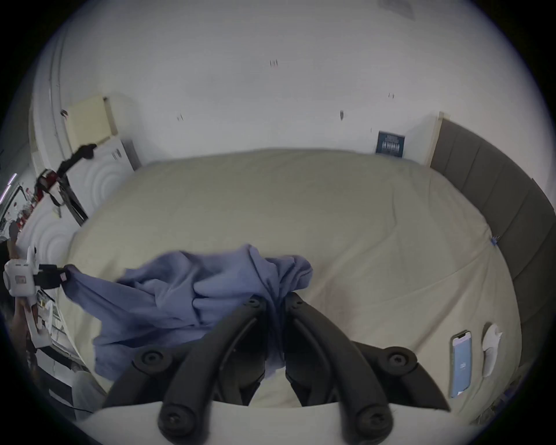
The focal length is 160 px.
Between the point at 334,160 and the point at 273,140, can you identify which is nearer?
the point at 334,160

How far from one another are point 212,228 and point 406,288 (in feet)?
1.518

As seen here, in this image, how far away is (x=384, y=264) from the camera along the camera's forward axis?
0.940 feet

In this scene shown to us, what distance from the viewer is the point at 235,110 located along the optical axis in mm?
751

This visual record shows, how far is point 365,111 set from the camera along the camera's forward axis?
0.645 metres

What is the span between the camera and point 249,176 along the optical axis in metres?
0.583

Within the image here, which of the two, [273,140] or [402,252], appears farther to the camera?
[273,140]

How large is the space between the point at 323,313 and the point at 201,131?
1092 millimetres

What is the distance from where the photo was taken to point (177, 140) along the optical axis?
90.8 cm

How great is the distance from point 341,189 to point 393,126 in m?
0.626

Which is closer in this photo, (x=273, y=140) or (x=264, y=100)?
(x=264, y=100)

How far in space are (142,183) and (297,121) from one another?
0.921 meters

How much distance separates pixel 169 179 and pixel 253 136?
1.670 feet

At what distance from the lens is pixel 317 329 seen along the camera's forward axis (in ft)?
0.208

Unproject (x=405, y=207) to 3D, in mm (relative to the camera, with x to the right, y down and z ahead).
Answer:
(380, -47, 396)

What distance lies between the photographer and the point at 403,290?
24.0 centimetres

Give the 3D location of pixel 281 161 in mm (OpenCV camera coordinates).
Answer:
(13, -259, 663)

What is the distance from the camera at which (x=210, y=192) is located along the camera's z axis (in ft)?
1.721

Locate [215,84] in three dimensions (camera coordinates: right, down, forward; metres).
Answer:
(-0.342, -0.758, 0.646)

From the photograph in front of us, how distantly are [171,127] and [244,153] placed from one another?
62.9 centimetres

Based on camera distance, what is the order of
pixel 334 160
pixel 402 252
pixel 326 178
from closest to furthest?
pixel 402 252 → pixel 326 178 → pixel 334 160

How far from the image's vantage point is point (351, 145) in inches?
31.25

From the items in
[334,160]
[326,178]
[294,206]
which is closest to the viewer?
[294,206]
